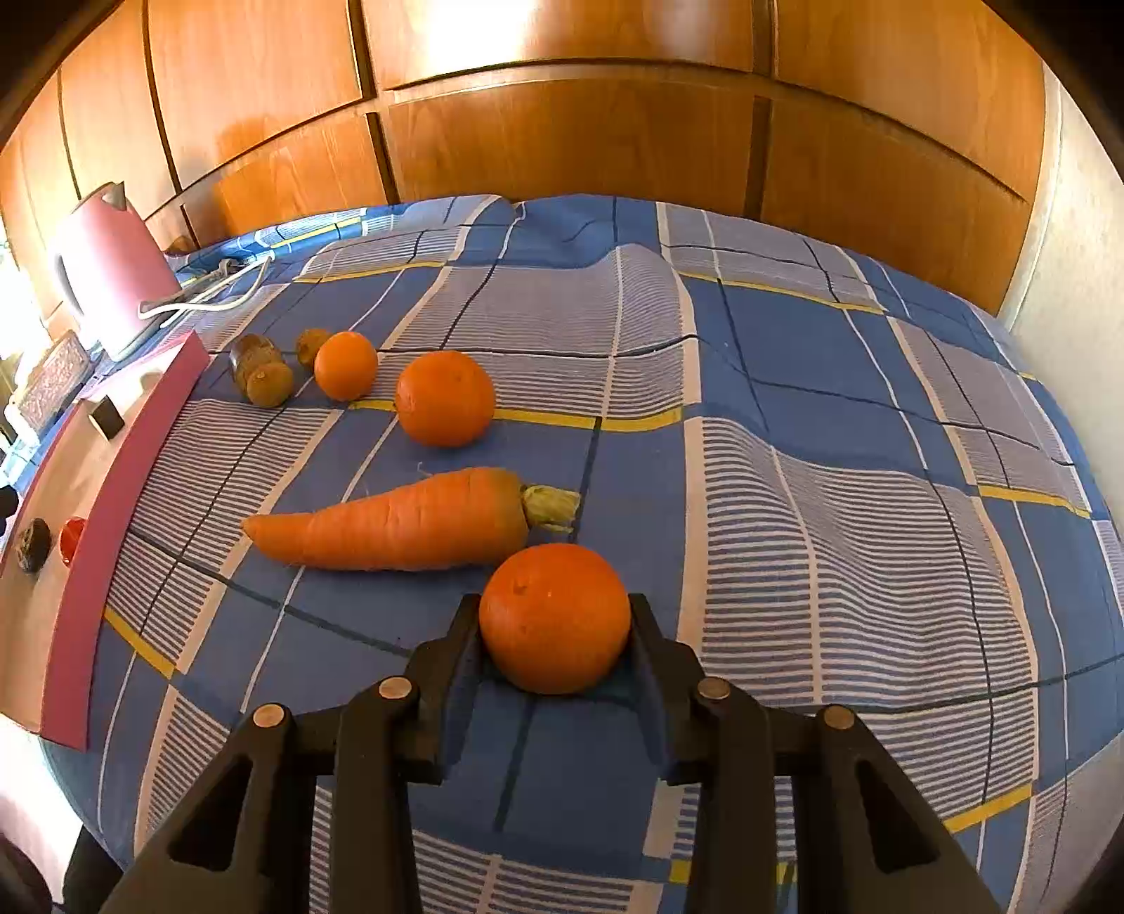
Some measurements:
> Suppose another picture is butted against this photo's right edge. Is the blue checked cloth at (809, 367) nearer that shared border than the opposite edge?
yes
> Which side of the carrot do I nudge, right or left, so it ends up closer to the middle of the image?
left
